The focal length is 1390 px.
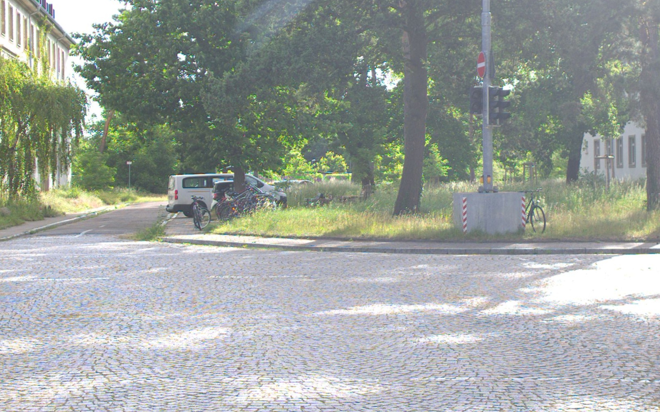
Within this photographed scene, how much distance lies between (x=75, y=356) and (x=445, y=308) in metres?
5.47

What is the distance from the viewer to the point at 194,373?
10.7 metres

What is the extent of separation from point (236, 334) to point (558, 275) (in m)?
9.00

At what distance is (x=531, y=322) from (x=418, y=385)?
181 inches

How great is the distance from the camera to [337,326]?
1405cm

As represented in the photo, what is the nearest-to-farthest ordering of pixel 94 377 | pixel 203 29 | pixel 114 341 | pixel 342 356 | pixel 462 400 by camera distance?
pixel 462 400, pixel 94 377, pixel 342 356, pixel 114 341, pixel 203 29

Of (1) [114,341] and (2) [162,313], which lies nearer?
(1) [114,341]

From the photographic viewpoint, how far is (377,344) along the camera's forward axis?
1259 cm

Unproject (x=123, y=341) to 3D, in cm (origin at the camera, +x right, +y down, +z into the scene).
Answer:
(-189, 123, 1272)

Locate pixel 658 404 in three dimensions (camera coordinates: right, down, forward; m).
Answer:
(2.26, 1.36, 9.56)

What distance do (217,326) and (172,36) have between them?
115 feet

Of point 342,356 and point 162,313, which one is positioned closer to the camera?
point 342,356

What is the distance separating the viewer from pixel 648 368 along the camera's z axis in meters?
11.2

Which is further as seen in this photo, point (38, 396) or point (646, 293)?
point (646, 293)

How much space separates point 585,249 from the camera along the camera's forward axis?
28263mm

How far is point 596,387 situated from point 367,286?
916cm

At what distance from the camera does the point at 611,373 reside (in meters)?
10.8

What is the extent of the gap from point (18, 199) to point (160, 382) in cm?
4764

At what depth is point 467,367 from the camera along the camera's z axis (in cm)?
1106

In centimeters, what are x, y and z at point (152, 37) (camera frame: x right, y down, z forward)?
(-658, -620, 5139)

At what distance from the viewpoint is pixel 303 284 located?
19655 millimetres

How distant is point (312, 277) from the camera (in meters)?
20.8

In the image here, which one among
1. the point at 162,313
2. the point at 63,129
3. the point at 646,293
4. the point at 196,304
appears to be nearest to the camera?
the point at 162,313
